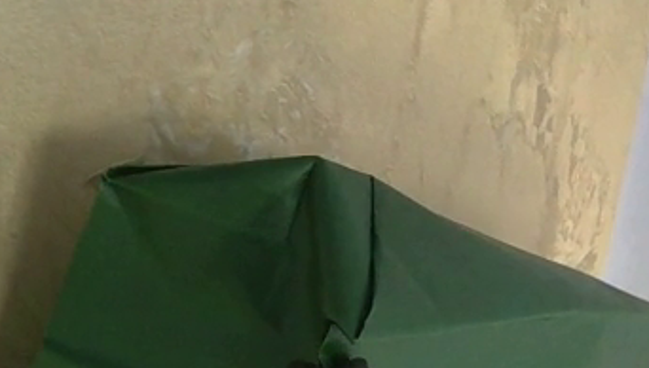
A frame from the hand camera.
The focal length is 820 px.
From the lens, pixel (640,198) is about 0.46 m away.
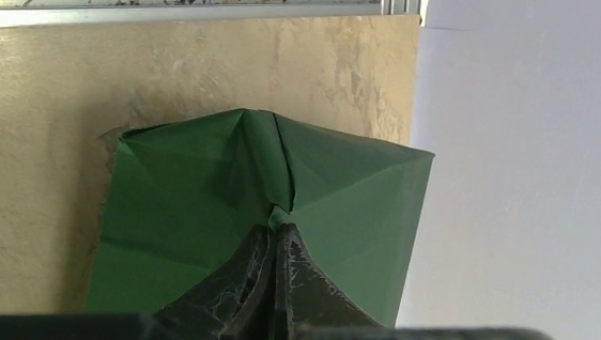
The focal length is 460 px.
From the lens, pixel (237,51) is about 0.28 m away.
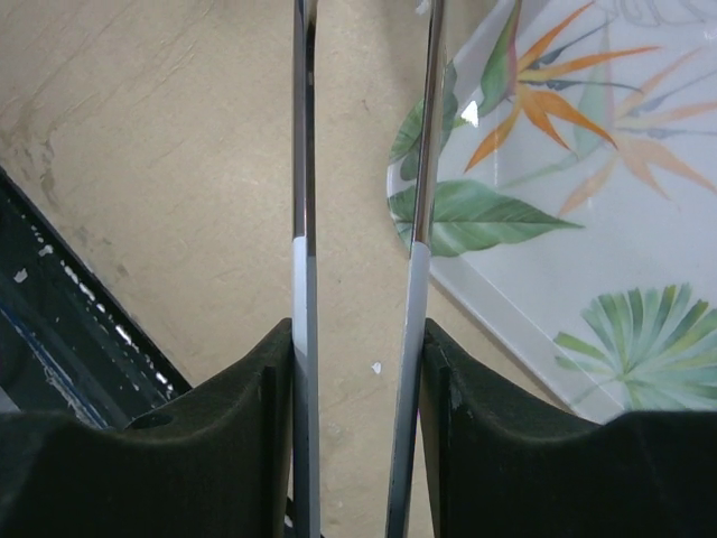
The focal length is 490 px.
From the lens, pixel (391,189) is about 0.21 m away.
